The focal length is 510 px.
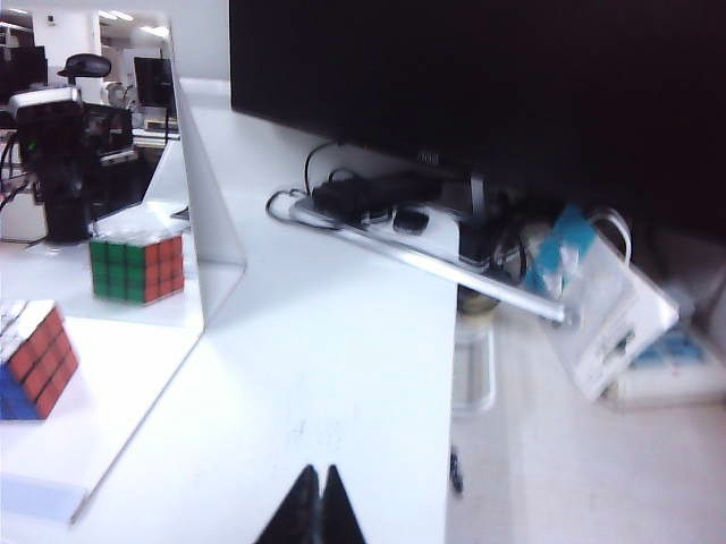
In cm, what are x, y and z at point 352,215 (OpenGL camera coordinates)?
(-1.9, 5.9, -56.0)

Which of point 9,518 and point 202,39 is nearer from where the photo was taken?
point 9,518

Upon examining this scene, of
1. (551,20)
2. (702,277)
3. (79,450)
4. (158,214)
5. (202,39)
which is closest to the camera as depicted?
(79,450)

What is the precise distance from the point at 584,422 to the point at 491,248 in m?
0.23

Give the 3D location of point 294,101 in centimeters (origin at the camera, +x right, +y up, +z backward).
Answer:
(-8.5, 19.1, -58.5)

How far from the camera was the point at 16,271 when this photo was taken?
0.48 m

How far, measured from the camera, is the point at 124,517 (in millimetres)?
286

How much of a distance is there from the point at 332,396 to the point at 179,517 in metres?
0.12

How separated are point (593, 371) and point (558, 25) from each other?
0.923 ft

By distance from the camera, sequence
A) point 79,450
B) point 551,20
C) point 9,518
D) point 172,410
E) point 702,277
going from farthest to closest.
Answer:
point 702,277 > point 551,20 > point 172,410 > point 79,450 > point 9,518

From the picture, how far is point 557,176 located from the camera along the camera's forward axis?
45.5 cm

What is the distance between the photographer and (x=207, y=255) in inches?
19.17

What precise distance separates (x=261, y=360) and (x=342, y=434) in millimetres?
93

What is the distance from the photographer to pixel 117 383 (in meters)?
0.37

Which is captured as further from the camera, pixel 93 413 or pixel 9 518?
pixel 93 413

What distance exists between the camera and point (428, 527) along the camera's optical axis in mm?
285

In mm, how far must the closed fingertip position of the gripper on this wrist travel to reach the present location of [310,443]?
247

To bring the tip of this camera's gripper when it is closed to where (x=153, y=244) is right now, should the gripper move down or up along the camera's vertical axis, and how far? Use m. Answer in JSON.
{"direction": "up", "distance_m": 0.060}

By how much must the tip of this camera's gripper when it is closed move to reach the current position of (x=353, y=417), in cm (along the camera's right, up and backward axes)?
(-0.2, -6.2, -25.2)

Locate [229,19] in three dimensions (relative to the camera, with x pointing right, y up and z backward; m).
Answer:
(-0.157, 0.281, -0.582)

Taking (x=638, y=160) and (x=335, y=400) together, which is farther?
(x=638, y=160)

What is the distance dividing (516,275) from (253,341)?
304 millimetres

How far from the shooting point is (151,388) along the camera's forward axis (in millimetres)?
367

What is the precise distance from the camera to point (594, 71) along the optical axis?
0.40 m

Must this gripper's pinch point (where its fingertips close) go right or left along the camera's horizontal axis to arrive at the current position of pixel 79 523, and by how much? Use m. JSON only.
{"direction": "left", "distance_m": 0.149}

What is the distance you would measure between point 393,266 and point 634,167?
0.22 meters

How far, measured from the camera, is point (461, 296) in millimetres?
517
